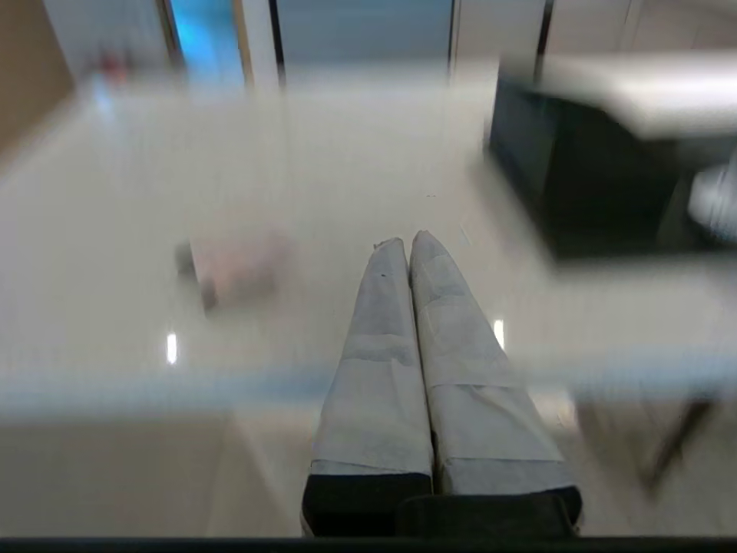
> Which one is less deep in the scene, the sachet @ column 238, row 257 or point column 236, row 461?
sachet @ column 238, row 257
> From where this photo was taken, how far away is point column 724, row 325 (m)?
0.347
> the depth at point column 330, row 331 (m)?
0.350
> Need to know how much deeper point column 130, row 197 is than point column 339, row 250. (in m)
0.069
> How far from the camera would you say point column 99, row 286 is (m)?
0.388
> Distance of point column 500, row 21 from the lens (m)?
1.946
